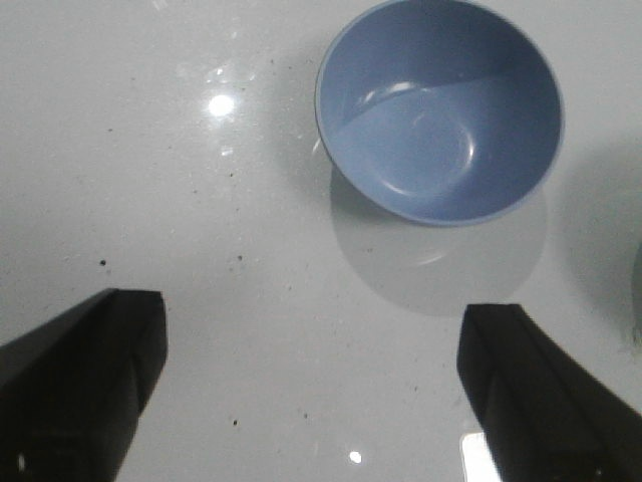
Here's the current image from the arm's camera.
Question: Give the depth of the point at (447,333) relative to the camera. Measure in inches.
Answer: 11.3

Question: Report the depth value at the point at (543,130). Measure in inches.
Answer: 10.7

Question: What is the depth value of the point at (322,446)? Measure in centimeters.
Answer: 26.7

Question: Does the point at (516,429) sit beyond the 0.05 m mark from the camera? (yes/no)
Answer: yes

